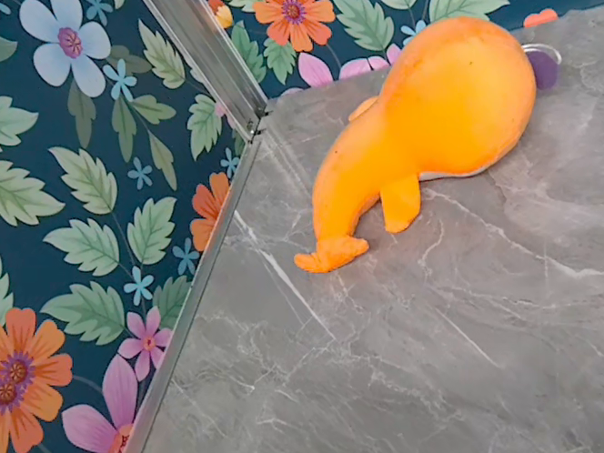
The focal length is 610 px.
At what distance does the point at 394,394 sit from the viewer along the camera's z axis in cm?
39.0

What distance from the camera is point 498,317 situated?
0.38 metres

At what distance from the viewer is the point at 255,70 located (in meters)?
0.74

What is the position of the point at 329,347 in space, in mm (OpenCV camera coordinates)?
(23, 82, 443)

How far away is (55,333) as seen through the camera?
52.7 cm

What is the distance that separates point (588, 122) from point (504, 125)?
0.08 metres

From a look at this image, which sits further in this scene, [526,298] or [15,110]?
[15,110]

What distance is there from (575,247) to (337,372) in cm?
18.0

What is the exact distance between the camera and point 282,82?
73.3cm

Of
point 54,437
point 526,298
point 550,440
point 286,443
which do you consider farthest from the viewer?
point 54,437

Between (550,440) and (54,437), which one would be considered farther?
(54,437)

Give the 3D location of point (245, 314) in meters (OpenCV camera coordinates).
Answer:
(-0.042, 0.068, 0.512)

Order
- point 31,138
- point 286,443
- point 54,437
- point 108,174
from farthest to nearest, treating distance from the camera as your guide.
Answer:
point 108,174
point 31,138
point 54,437
point 286,443

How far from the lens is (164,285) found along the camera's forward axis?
62.4 centimetres

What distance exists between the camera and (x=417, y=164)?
0.46 meters

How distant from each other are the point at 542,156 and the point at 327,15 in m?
0.30

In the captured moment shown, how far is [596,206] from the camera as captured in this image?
0.39 m

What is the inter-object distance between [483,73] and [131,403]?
39.7cm

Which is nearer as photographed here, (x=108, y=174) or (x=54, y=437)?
(x=54, y=437)

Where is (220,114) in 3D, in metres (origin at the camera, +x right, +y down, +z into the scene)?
(-0.088, -0.122, 0.742)

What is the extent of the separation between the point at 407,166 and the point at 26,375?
1.056 feet

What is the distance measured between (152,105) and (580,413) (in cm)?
50.0

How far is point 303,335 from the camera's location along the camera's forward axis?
463mm
